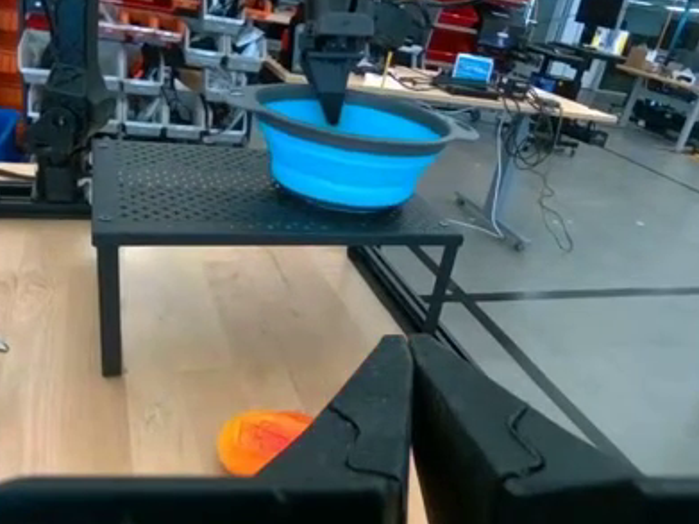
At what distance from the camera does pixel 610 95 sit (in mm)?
5673

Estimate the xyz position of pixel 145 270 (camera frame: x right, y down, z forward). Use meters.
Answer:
(-0.225, 0.010, 0.635)

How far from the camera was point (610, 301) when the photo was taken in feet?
9.085

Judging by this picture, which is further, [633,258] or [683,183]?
[683,183]

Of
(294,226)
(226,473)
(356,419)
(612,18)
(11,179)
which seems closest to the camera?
(356,419)

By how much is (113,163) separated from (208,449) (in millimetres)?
276

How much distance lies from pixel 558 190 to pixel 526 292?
5.923ft

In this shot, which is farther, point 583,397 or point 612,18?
point 612,18

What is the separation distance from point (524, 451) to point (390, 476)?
1.6 centimetres

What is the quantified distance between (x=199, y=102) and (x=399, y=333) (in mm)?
1926

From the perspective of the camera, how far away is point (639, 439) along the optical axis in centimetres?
190.6

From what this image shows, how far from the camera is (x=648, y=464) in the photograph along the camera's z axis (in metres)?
1.798

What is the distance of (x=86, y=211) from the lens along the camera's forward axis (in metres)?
0.707

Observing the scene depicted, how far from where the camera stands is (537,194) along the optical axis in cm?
404.1

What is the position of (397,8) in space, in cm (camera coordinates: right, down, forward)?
(5.2, -27.3, 61.8)

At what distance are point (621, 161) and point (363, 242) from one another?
536.5 cm

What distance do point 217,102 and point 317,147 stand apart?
76.88 inches

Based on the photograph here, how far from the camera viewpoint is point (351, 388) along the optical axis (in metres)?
0.081

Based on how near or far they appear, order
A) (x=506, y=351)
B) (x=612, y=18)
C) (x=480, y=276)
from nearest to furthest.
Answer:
(x=506, y=351), (x=480, y=276), (x=612, y=18)

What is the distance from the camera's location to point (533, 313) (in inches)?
98.87

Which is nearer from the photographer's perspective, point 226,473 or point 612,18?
point 226,473

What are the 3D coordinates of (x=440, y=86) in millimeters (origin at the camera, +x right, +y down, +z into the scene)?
(419, -808, 2662)

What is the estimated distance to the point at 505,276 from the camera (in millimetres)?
2783
